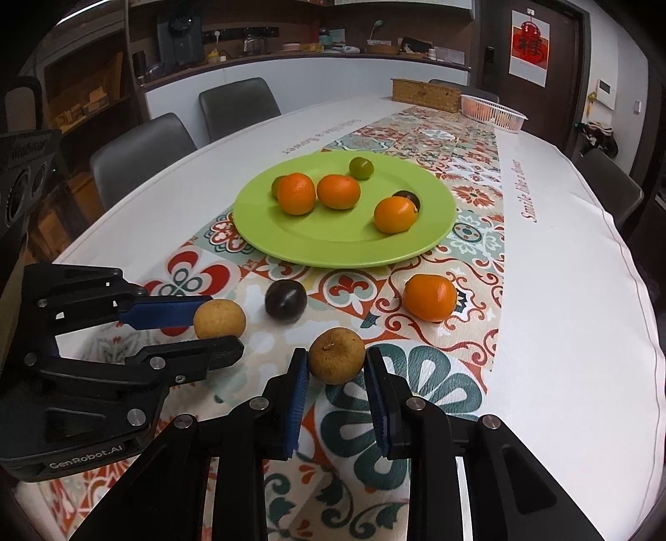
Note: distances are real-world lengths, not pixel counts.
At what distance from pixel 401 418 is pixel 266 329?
0.114m

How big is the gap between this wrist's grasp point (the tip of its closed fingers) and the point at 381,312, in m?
0.055

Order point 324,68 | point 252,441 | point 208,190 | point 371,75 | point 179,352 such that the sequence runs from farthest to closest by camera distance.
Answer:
point 371,75
point 324,68
point 208,190
point 179,352
point 252,441

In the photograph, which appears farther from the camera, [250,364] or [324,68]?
[324,68]

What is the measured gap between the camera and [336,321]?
0.168m

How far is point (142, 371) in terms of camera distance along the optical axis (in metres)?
0.073

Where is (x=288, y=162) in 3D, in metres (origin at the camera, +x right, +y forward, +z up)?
(-0.062, 0.297, 0.159)

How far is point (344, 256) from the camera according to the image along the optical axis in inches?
7.11

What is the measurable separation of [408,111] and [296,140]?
0.453 meters

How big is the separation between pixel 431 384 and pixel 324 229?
155 millimetres

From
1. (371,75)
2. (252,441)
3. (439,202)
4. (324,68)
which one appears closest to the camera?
(252,441)

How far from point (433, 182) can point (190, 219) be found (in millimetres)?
285

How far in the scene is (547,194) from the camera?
30.8 centimetres

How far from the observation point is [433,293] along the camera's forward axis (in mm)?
149

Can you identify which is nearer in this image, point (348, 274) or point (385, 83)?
point (348, 274)

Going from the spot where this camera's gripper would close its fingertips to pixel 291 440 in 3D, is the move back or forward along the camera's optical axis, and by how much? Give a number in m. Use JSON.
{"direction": "back", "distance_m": 0.058}

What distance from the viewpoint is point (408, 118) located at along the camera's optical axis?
0.563 m

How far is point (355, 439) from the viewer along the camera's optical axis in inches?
4.65

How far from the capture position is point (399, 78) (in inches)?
54.18

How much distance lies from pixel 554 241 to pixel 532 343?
0.170 metres

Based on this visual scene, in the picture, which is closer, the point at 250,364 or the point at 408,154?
the point at 250,364

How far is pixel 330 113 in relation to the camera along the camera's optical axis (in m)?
0.592

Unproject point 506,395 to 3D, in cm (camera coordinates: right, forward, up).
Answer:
(10.7, 12.5, -6.9)

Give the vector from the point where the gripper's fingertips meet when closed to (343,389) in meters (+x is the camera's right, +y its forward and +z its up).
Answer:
(0.003, 0.008, -0.022)

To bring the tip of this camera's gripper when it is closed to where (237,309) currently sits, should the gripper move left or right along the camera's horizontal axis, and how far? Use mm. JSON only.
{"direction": "left", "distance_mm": 55}

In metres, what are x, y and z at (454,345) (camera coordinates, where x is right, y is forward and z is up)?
(0.076, 0.152, -0.039)

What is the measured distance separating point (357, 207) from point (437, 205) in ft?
0.259
